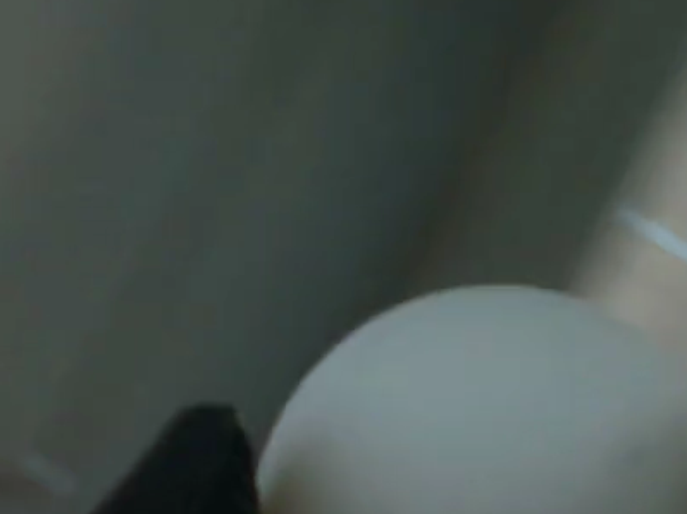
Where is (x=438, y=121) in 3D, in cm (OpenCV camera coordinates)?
(1.6, -2.3, 26.2)

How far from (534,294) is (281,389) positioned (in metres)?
0.145

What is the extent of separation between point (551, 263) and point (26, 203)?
0.132 m

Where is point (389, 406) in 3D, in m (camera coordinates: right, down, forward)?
(0.003, 0.011, 0.114)

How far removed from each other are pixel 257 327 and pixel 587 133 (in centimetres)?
10.7

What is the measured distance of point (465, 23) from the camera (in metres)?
0.263

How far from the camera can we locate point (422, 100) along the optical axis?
0.863 ft

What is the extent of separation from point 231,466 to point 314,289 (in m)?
0.158

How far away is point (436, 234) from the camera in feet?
0.856

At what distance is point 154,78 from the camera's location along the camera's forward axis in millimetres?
272

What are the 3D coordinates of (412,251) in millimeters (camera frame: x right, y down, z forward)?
(12, -1, 262)

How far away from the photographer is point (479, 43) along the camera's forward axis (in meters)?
0.262

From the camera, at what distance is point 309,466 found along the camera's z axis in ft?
0.380

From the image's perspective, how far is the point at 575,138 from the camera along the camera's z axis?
171 mm

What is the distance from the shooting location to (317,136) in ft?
0.873

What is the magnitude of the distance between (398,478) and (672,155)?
0.155m

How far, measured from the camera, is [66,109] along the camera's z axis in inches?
10.83

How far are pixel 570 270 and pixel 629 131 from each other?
0.054 ft
